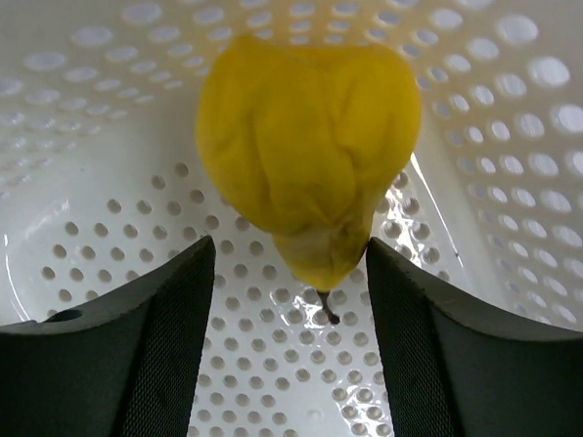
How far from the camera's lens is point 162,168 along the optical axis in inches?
6.74

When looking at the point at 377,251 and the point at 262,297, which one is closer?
the point at 377,251

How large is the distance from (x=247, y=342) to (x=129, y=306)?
11.6 centimetres

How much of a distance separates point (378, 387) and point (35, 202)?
0.194 meters

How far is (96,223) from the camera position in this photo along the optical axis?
178mm

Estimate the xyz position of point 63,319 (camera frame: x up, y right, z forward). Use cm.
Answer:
(-2.0, -4.7, 7.6)

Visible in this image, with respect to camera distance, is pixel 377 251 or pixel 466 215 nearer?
pixel 377 251

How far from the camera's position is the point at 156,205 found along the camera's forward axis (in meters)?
0.175

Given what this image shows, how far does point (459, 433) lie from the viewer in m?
0.068

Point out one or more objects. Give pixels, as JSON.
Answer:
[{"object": "yellow fruit", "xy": [305, 146]}]

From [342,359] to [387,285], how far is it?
0.293 feet

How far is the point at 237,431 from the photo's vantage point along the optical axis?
20.2 cm

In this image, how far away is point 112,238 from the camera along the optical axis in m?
0.179

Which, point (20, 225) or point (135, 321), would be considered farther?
point (20, 225)

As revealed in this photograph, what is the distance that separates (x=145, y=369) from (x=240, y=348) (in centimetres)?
11.3

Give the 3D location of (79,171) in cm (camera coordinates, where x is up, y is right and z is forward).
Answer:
(2.2, -9.8, 17.2)

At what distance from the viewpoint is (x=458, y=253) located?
0.180 m

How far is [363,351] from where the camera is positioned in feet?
0.634
